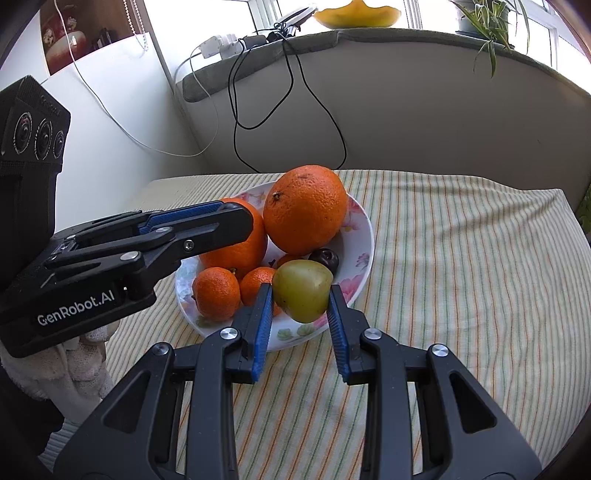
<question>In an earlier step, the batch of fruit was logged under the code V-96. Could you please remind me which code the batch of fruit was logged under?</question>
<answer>The batch of fruit was logged under the code V-96.</answer>
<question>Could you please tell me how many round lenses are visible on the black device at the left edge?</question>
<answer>There are three round lenses on the black device.</answer>
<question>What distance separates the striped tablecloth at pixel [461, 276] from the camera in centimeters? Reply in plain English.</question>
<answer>The striped tablecloth at pixel [461, 276] sits 15.2 centimeters from the camera.</answer>
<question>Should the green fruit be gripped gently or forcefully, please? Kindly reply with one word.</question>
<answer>Gently</answer>
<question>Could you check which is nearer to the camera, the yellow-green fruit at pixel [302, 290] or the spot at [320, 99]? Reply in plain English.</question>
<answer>Depth-wise, of the yellow-green fruit at pixel [302, 290] and the spot at [320, 99], the nearer is the yellow-green fruit at pixel [302, 290].</answer>
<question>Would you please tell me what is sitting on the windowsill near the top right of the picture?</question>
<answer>It is a potted plant with long, narrow leaves.</answer>
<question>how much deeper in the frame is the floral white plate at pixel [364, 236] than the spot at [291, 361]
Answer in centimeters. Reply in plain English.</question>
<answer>The depth offset of the floral white plate at pixel [364, 236] relative to the spot at [291, 361] is 2.5 centimeters.</answer>
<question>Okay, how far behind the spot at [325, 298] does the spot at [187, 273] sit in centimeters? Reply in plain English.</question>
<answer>The depth offset of the spot at [187, 273] relative to the spot at [325, 298] is 8.5 centimeters.</answer>
